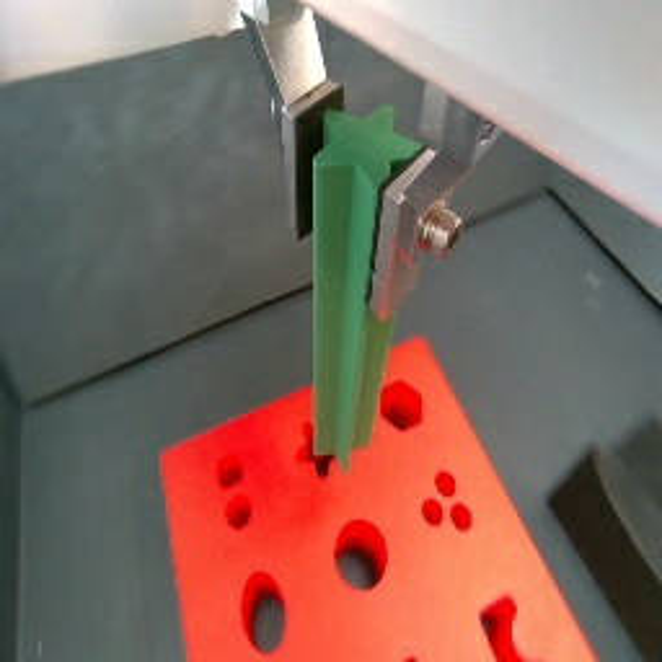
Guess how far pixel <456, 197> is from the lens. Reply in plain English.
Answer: 49 centimetres from the camera.
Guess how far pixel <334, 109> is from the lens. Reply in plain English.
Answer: 14 centimetres from the camera.
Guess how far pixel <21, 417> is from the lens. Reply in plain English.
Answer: 37 centimetres from the camera.
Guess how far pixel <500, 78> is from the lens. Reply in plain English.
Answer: 7 centimetres from the camera.
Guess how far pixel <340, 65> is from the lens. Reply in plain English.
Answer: 43 centimetres from the camera.
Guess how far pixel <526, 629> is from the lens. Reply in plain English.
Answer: 25 centimetres from the camera.
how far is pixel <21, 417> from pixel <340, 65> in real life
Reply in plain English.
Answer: 41 centimetres or so.
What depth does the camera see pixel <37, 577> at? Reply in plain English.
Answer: About 31 centimetres from the camera.
